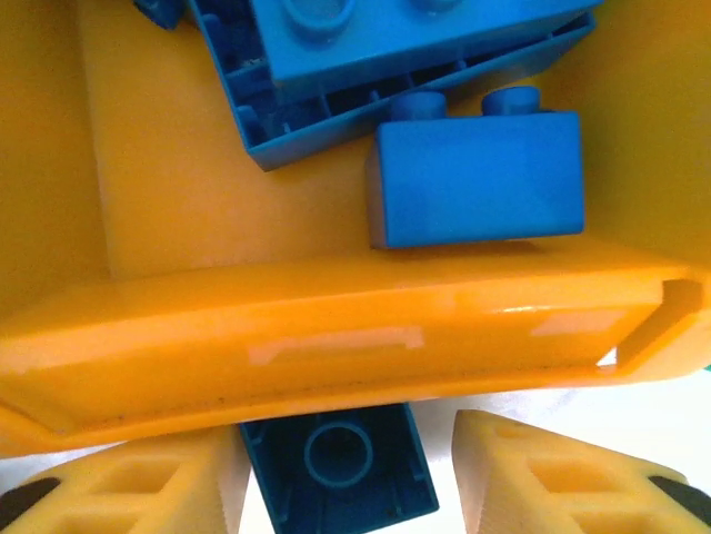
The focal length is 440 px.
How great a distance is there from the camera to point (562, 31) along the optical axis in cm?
7.2

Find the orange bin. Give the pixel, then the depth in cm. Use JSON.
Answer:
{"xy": [334, 335], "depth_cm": 5.8}

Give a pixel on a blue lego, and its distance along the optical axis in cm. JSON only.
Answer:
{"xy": [339, 473], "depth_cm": 8.5}

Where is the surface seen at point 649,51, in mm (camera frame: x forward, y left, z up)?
(63, -44, 31)

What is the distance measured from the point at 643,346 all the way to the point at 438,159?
4.1 cm

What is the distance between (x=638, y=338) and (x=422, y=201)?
0.037 metres

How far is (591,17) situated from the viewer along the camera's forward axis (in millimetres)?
72

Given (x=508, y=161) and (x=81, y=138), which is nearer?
(x=508, y=161)

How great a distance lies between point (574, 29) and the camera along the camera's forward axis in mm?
72

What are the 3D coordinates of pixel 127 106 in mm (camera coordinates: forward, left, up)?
(94, 48, 35)

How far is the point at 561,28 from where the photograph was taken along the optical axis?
0.072 meters

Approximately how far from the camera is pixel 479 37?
0.203 feet

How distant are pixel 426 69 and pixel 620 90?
0.102ft

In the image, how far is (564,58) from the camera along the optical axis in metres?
0.082

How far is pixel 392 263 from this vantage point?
7.2 cm

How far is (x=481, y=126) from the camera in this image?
6.6 centimetres

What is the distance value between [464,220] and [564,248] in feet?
0.067

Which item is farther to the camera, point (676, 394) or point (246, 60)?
point (676, 394)
